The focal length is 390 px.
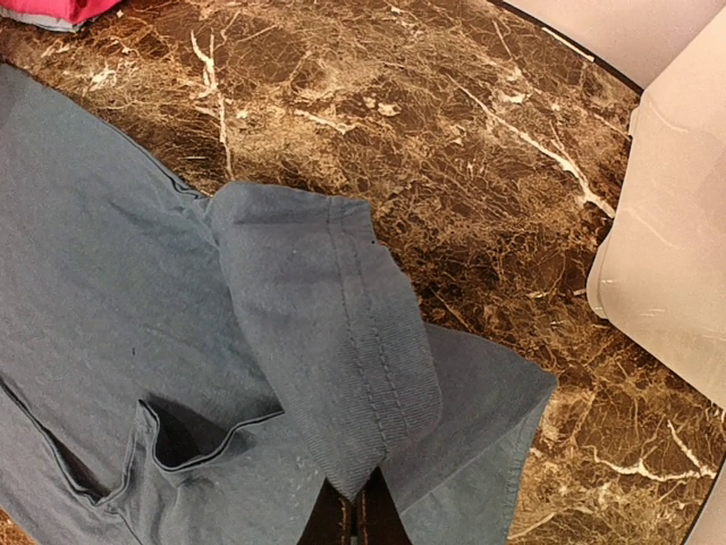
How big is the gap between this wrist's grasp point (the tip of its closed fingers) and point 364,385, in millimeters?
24

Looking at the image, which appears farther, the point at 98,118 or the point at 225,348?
the point at 98,118

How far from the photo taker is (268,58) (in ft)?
0.908

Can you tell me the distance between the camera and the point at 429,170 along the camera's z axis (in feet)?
0.867

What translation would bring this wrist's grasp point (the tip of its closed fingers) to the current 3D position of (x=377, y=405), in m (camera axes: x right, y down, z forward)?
(0.006, -0.016, 0.008)

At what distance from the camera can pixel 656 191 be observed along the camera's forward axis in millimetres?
190

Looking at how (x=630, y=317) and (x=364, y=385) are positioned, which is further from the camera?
(x=630, y=317)

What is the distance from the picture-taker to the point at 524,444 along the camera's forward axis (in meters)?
0.237

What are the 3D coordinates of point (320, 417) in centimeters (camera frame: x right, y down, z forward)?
(-0.9, 3.9, 10.0)

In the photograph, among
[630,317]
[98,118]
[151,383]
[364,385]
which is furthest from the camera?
[98,118]

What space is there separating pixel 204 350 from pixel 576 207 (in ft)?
0.953

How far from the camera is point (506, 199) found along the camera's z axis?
262mm

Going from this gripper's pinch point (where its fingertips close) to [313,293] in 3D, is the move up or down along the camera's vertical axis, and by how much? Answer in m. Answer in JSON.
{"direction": "up", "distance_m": 0.045}

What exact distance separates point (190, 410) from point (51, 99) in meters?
0.320

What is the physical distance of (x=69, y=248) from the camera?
252mm

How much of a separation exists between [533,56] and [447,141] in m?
0.133

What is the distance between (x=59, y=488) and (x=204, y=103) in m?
0.335

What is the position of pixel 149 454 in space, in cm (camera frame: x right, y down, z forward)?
(-14.2, 12.6, 22.5)

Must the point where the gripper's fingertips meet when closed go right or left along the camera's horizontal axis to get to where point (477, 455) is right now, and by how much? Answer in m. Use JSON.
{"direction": "right", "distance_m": 0.083}

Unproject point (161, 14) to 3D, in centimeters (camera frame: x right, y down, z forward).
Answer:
(-18.4, -24.9, 28.5)

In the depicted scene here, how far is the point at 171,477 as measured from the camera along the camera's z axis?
0.659 ft

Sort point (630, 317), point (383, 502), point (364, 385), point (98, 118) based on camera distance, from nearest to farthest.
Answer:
point (383, 502) < point (364, 385) < point (630, 317) < point (98, 118)

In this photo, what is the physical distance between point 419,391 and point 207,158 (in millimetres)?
233

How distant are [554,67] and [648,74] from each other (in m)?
0.117

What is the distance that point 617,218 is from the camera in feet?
0.760

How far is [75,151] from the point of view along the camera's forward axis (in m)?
0.264

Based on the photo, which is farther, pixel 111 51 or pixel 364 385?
pixel 111 51
